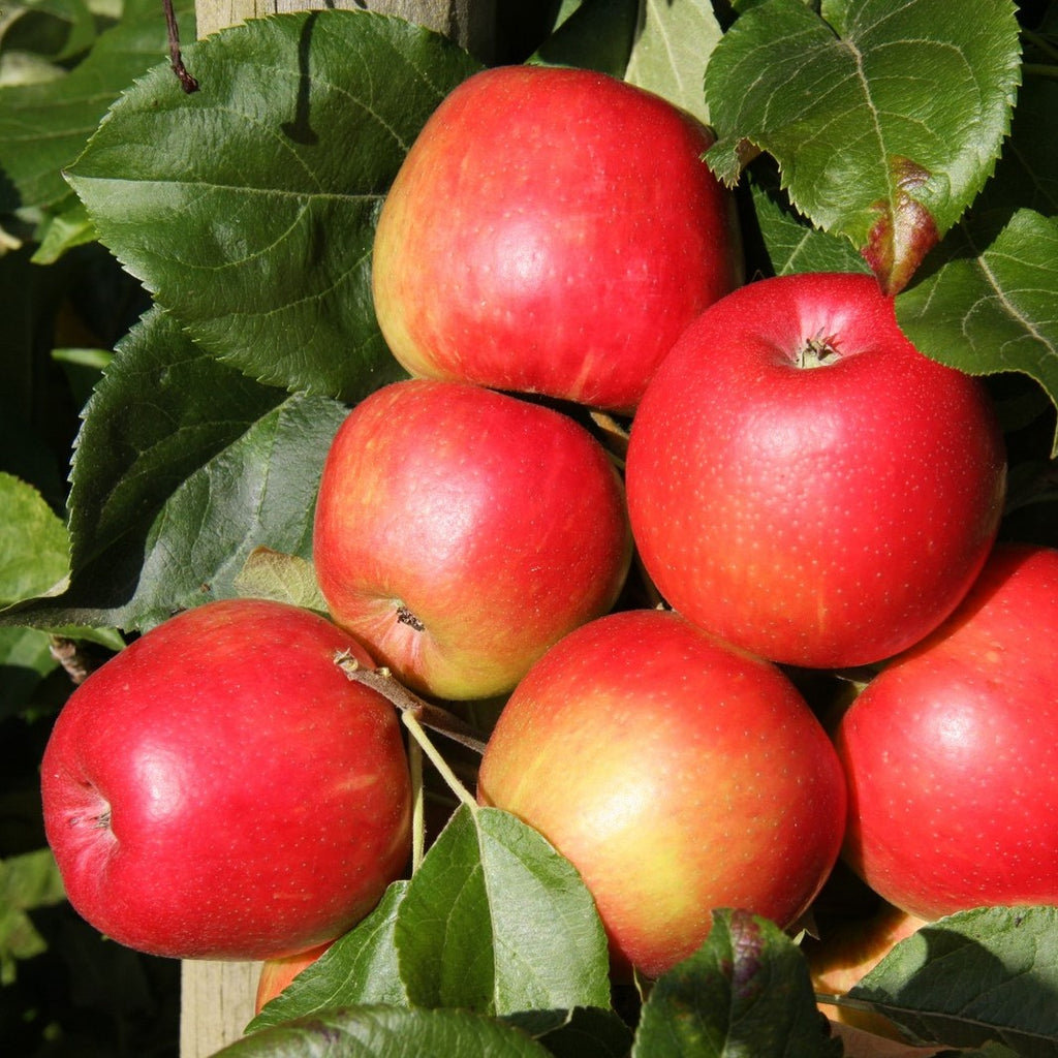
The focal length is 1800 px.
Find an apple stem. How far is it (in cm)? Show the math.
Pixel: (410, 703)
Endpoints: (335, 655), (484, 747)
Size in the image = √((484 − 335)² + (747 − 655)²) = 175 px
Real size ≈ 3.5 cm
Distance from the camera = focal length × real size / size in the image = 1800 × 3.5 / 175 = 36.0 cm
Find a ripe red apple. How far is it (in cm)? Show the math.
Pixel: (813, 476)
Endpoints: (728, 296), (893, 654)
Size in the image = √((893 − 728)² + (654 − 296)²) = 394 px
Real size ≈ 7.2 cm
Distance from the camera = focal length × real size / size in the image = 1800 × 7.2 / 394 = 32.9 cm
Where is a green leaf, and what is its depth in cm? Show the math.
Pixel: (271, 188)
Endpoints: (211, 350), (335, 10)
Size in the image = √((335 − 211)² + (350 − 10)²) = 362 px
Real size ≈ 7.5 cm
Distance from the camera = focal length × real size / size in the image = 1800 × 7.5 / 362 = 37.3 cm
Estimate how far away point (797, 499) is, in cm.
32.2
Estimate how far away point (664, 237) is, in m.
0.351
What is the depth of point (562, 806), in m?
0.340
